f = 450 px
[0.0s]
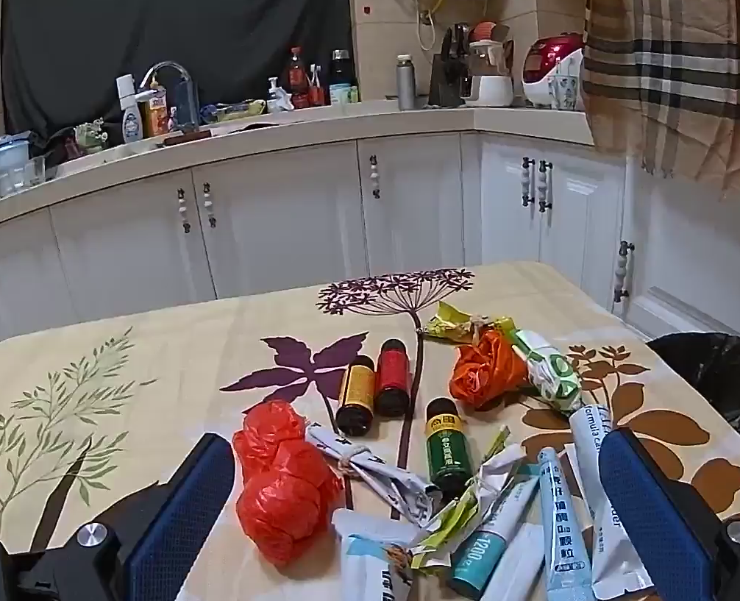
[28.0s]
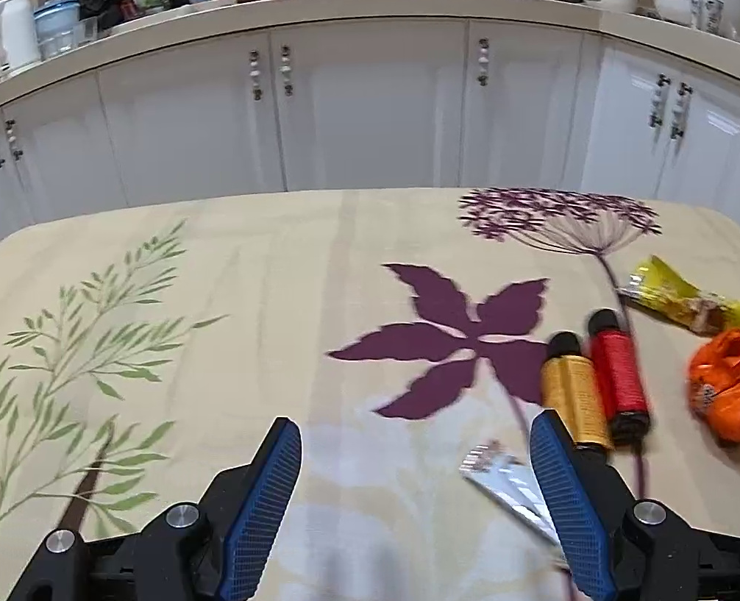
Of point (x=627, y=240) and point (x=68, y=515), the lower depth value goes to point (x=68, y=515).
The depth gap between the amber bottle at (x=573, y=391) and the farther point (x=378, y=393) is 3 cm.
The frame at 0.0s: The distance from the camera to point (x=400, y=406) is 28 cm.
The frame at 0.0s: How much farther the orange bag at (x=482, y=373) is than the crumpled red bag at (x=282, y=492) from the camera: 8 cm.
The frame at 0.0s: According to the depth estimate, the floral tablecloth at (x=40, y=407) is 33 cm from the camera.
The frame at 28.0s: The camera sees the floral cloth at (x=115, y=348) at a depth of 23 cm.
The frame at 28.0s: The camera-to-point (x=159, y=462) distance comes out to 17 cm.
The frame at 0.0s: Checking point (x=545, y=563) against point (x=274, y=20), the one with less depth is point (x=545, y=563).
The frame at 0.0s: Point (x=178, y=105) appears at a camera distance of 144 cm.
